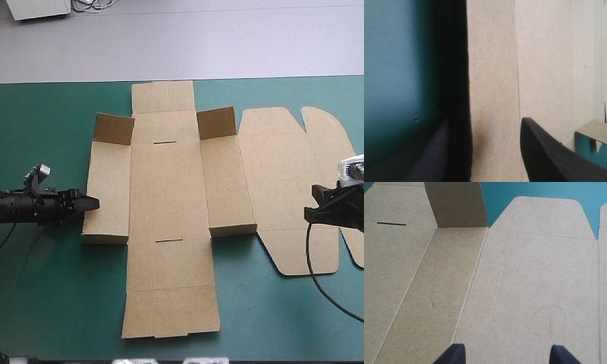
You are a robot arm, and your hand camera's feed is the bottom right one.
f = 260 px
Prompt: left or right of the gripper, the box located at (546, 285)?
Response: right

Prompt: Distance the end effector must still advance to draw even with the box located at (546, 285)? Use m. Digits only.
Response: 0.265

